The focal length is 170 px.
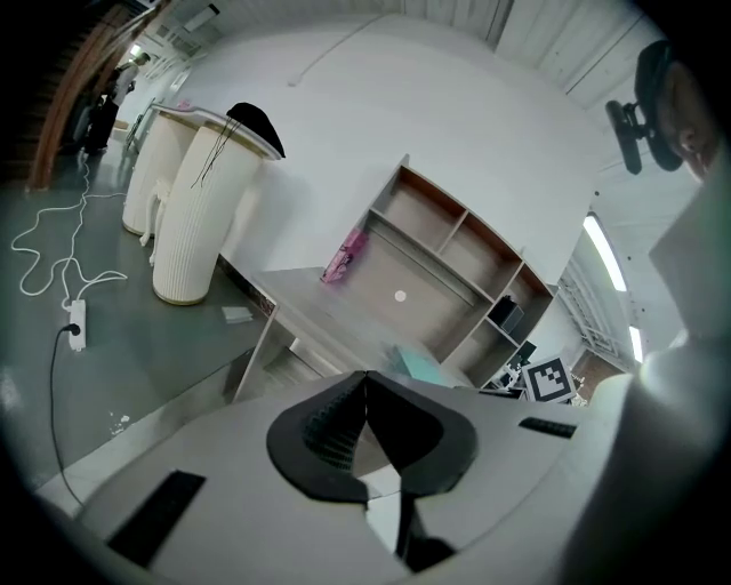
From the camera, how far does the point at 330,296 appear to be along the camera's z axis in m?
0.58

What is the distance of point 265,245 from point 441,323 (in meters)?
0.99

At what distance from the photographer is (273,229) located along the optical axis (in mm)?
834

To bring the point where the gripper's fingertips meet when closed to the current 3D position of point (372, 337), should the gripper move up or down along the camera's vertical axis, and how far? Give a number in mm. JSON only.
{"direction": "down", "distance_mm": 92}

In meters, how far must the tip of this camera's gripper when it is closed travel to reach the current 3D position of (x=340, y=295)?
0.55

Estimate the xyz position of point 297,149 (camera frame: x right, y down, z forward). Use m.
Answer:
(-0.356, -0.763, 0.745)

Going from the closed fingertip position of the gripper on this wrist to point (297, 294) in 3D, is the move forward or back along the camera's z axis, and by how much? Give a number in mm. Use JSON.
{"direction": "forward", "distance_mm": 343}

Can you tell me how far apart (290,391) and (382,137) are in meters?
0.99

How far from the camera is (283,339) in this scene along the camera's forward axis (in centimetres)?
67.4

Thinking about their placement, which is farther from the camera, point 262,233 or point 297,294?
point 262,233

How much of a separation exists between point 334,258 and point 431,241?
0.43m

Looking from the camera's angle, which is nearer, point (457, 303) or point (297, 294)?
point (297, 294)

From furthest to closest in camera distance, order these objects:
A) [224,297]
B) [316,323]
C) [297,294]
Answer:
[224,297], [297,294], [316,323]

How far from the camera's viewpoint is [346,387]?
3.33 inches

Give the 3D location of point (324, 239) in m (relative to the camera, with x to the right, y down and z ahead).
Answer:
(-0.184, -0.243, 0.795)

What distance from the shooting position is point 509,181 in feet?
1.94

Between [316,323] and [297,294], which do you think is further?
[297,294]

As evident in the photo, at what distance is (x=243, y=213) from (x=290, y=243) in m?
0.40

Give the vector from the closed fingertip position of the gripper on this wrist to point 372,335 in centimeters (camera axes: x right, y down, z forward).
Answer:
(2.2, 9.0, 42.4)

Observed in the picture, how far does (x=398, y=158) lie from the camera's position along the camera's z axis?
675 millimetres

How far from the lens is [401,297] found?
2.554 ft

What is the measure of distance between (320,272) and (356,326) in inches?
12.93

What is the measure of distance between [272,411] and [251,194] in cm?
115.7

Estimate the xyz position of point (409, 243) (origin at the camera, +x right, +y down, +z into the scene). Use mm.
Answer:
(200, -201, 723)

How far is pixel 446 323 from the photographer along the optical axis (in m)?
0.76

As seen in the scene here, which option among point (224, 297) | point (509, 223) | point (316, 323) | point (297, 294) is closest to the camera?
point (316, 323)

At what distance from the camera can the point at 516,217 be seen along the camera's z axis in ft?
2.03
